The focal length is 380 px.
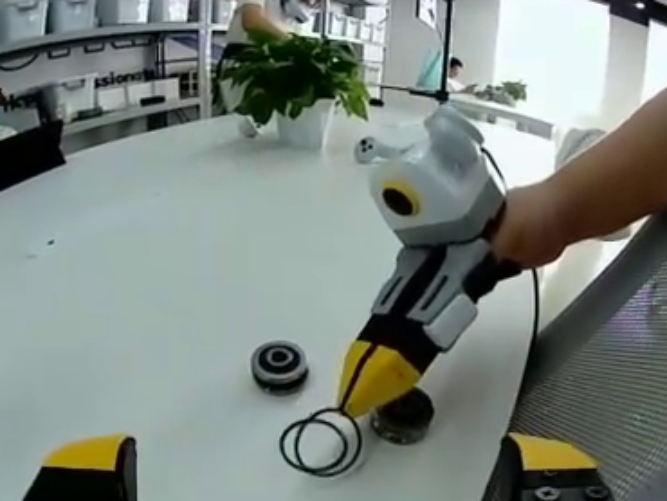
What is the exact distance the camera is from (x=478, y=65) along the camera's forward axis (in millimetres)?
4553

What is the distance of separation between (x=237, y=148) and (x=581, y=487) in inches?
36.87

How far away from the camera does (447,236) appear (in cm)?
23.8

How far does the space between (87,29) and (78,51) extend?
632 millimetres

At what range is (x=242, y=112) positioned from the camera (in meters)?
0.877

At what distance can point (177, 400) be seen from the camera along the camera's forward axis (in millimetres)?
253

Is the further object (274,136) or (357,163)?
(274,136)

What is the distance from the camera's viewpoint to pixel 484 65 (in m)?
4.515

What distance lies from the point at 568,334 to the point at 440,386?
0.140 meters

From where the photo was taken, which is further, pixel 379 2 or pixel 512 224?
pixel 379 2

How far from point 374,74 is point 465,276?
461.5cm

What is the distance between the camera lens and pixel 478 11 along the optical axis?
4.302m

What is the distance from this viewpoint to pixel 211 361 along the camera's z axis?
0.960 ft

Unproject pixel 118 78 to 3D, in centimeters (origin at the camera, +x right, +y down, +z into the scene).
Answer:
(-159.2, -129.8, 230.7)

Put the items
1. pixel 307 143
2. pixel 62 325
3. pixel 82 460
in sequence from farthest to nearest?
pixel 307 143, pixel 62 325, pixel 82 460

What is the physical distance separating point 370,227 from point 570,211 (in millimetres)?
311

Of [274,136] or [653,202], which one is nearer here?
[653,202]

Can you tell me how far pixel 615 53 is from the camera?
136.09 inches

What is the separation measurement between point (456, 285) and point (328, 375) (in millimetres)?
133

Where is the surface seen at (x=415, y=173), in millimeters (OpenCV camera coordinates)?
(49, -46, 222)

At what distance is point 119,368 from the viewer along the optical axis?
27.2 centimetres

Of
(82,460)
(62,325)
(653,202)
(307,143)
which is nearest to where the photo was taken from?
(82,460)

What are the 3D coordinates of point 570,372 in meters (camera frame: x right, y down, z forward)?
(0.204, 0.102, 0.271)
